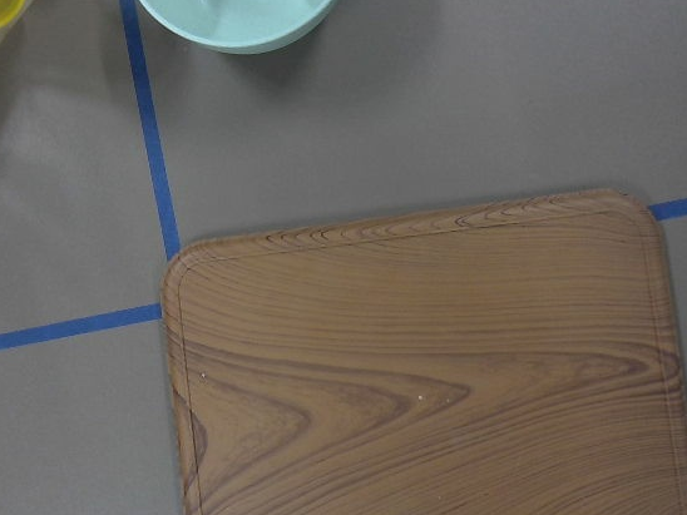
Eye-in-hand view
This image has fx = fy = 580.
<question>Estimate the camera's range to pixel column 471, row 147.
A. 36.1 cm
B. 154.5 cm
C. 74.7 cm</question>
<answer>A</answer>
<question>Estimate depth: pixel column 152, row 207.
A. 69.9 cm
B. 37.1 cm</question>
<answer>B</answer>
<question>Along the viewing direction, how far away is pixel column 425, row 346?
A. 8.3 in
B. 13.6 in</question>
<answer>B</answer>
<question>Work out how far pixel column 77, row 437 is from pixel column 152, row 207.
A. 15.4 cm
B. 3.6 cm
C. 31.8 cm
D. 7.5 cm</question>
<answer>A</answer>
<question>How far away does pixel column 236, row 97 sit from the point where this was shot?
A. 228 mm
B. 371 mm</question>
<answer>B</answer>
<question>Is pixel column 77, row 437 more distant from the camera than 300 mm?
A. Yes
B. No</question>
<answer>A</answer>
